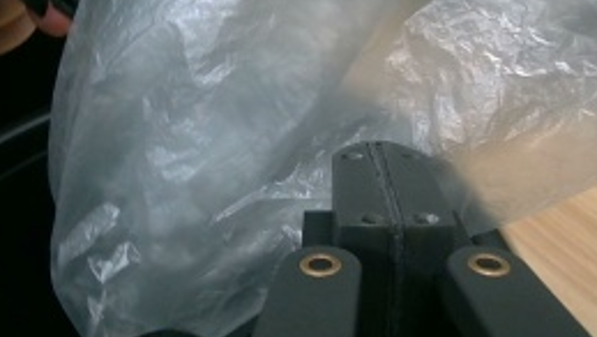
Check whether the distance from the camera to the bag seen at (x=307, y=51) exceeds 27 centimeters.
No
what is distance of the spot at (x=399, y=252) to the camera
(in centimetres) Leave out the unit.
7.8
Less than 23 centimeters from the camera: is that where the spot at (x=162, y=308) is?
Yes
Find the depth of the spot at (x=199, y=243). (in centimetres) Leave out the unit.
12.1
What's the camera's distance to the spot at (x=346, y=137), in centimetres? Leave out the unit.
12.0
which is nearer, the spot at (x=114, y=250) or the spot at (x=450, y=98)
spot at (x=450, y=98)
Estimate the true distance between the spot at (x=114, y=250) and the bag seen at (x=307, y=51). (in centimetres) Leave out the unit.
7.1
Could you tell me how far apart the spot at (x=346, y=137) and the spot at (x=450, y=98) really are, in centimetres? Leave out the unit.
2.6
